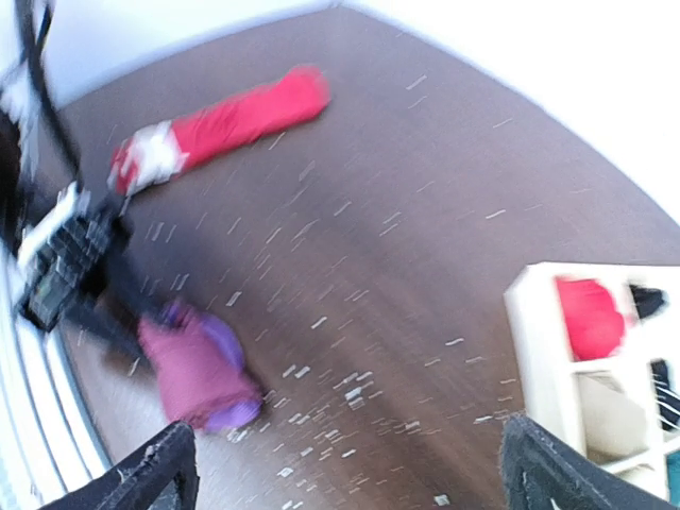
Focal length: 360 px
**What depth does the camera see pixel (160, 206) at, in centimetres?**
About 33.8 cm.

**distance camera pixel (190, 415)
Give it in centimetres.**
About 19.3 cm.

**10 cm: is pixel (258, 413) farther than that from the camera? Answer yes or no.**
Yes.

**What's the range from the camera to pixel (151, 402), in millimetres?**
About 234 mm.

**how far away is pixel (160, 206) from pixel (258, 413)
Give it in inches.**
About 9.1 in.

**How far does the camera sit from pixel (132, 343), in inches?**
About 7.9 in.

